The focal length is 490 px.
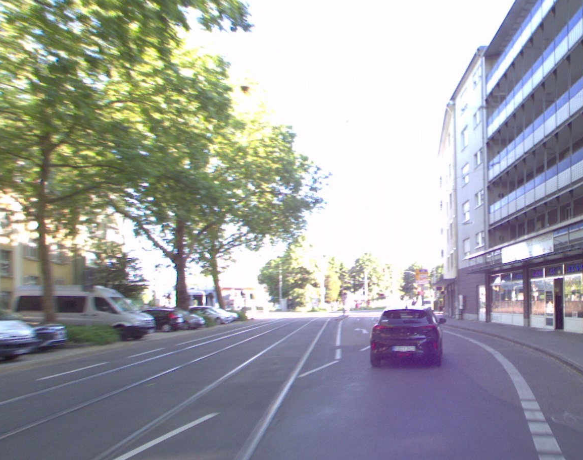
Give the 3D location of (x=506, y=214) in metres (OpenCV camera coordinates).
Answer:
(12.39, -1.04, 26.51)

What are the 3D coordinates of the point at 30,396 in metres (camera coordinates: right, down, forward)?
(-4.48, 3.01, 9.84)

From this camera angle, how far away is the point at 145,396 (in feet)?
29.3

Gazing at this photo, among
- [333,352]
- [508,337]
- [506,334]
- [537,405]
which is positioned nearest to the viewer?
[537,405]

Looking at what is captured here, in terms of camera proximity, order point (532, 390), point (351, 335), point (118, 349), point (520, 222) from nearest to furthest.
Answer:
1. point (532, 390)
2. point (118, 349)
3. point (351, 335)
4. point (520, 222)

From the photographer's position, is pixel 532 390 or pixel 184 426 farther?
pixel 532 390

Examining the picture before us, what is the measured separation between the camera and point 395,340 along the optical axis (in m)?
10.6

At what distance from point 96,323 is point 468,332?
17.9m

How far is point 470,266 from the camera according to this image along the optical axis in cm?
3381

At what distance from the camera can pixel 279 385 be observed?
9.35m

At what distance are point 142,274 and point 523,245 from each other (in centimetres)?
3821

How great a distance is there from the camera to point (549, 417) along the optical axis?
5737mm

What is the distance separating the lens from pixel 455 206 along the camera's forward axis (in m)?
38.4

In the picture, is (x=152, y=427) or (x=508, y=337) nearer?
(x=152, y=427)

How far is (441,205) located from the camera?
181ft

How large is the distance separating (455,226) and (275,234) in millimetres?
19785

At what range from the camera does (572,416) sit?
5664 millimetres

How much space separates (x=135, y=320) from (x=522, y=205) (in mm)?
20001

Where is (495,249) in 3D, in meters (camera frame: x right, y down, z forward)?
(10.72, 0.89, 24.10)

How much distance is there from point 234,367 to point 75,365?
5.29 m

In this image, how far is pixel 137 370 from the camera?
1293 centimetres

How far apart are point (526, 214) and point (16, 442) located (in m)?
25.7

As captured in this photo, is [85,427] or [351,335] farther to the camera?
[351,335]
